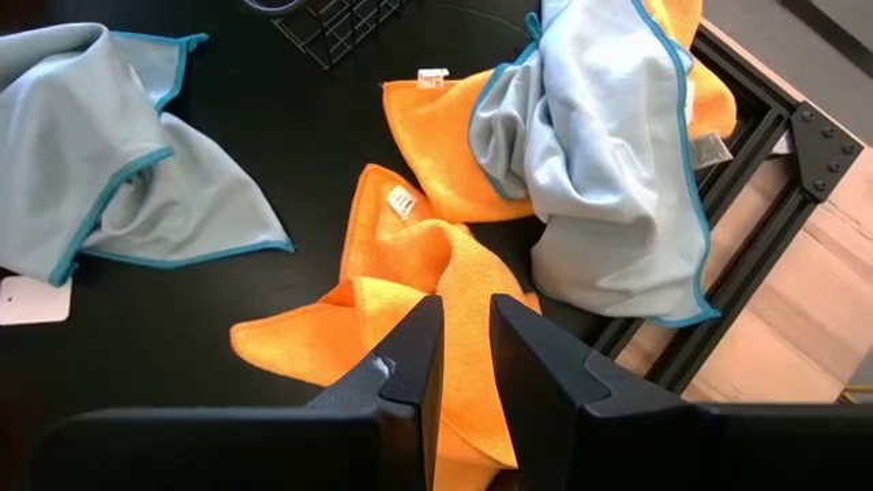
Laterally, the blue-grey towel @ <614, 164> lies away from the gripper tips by 9.5 cm right.
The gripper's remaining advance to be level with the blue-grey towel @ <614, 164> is 16.6 cm.
